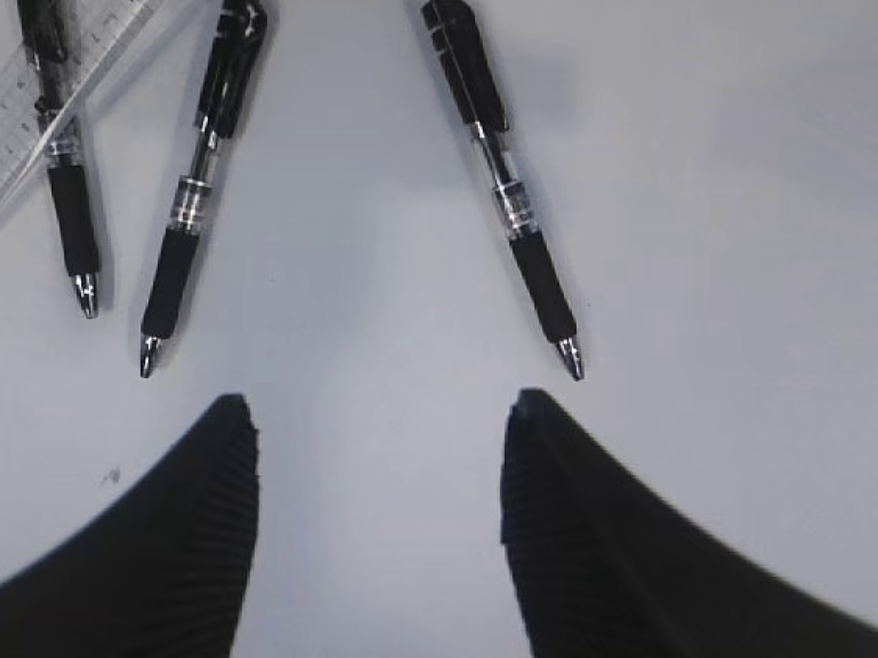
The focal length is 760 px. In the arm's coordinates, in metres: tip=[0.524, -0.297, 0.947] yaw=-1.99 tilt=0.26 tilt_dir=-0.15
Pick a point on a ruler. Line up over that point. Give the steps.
Ruler: pixel (108, 0)
Where the gripper would land: (395, 247)
Offset right in the image ≈ -0.096 m
Offset up in the image ≈ 0.083 m
Image right, in the arm's axes = (cos(yaw), sin(yaw)) = (cos(-1.99), sin(-1.99)) = (-0.407, -0.913)
Image up, in the arm's axes = (-sin(yaw), cos(yaw)) = (0.913, -0.407)
Move = offset right × image right + offset up × image up = -0.096 × (-0.407, -0.913) + 0.083 × (0.913, -0.407) = (0.115, 0.054) m
Target = tip + move = (0.524, -0.297) + (0.115, 0.054) = (0.639, -0.243) m
Length of the move = √(0.115² + 0.054²) = 0.127 m
Already lined up (within 0.02 m)? 0.127 ≥ 0.02, so no
